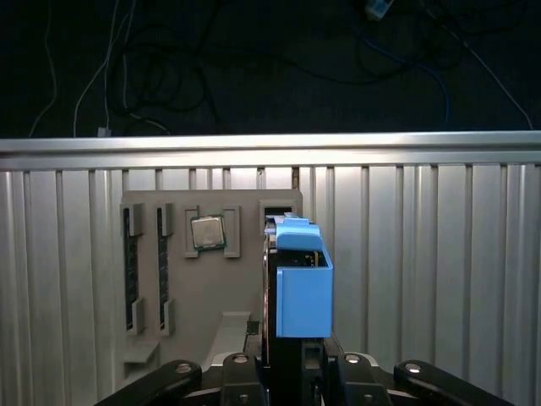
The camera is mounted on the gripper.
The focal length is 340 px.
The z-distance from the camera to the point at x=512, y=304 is 38.7 cm.
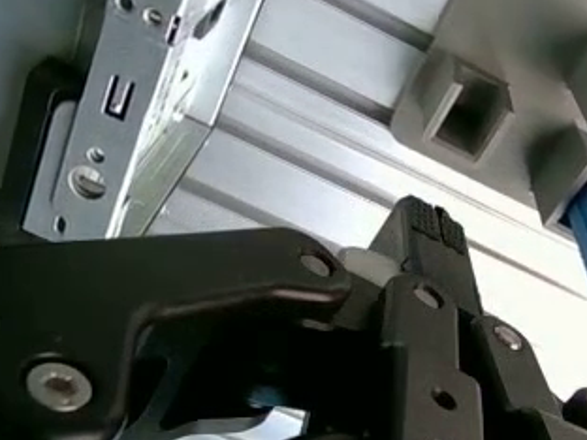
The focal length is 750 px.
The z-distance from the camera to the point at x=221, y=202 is 40.2 cm.
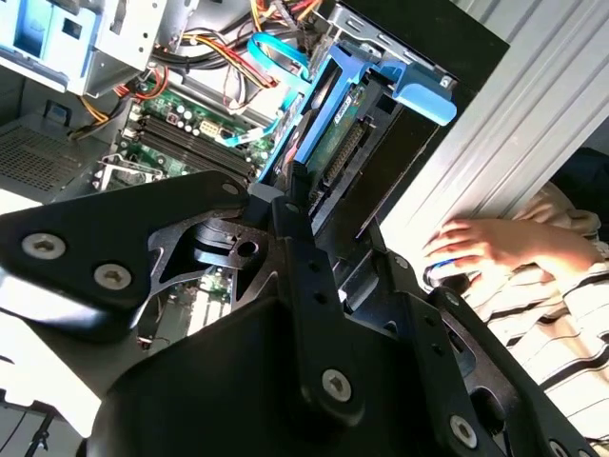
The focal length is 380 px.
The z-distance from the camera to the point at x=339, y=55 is 16.6 cm.
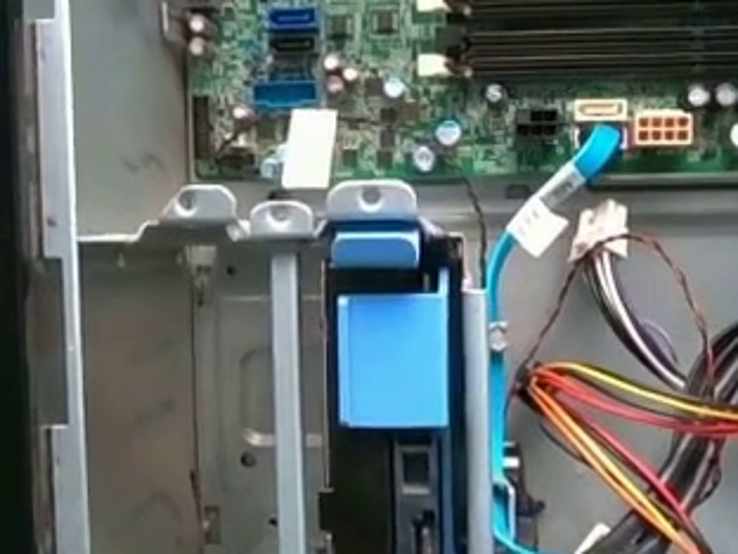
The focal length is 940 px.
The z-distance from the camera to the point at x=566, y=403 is 28.1 cm.
